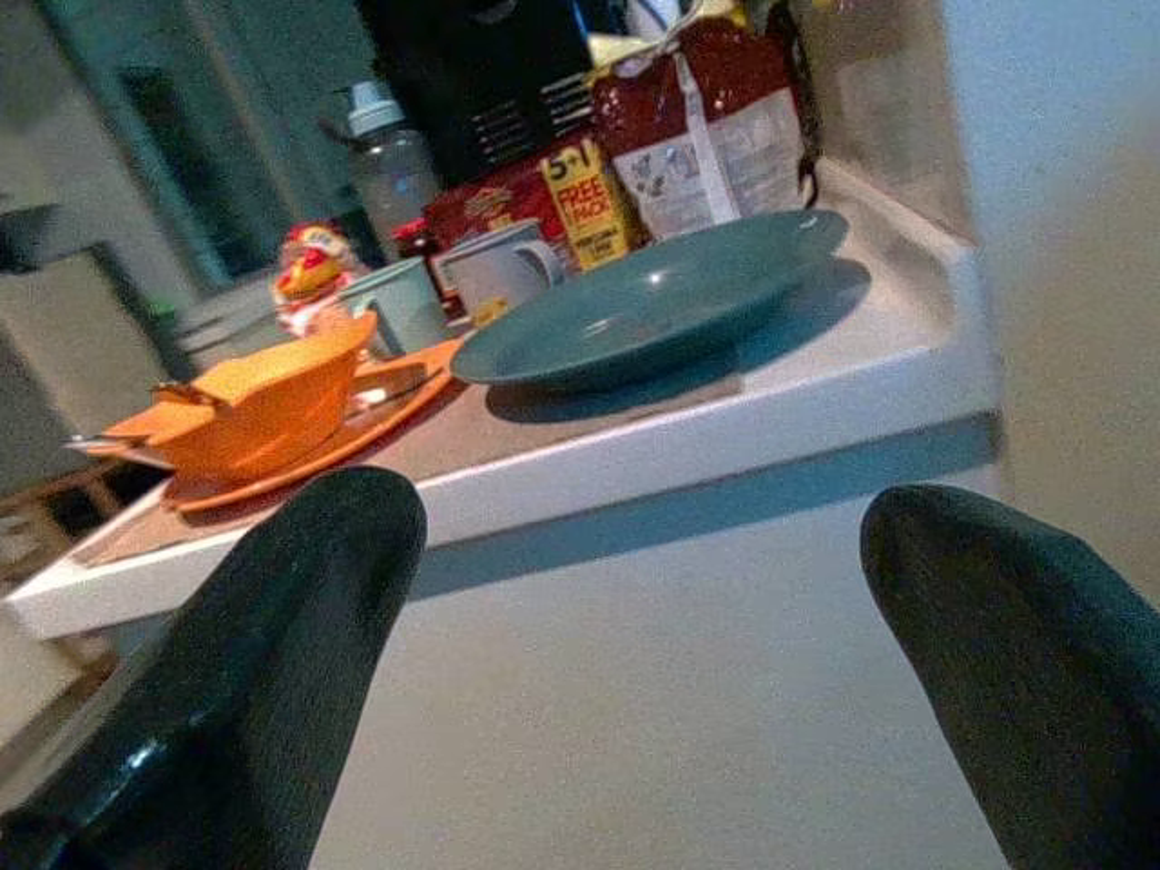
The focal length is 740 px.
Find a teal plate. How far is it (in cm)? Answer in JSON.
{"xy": [678, 299], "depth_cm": 46.8}
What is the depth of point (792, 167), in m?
0.574
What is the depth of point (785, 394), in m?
0.296
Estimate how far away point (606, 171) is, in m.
0.625
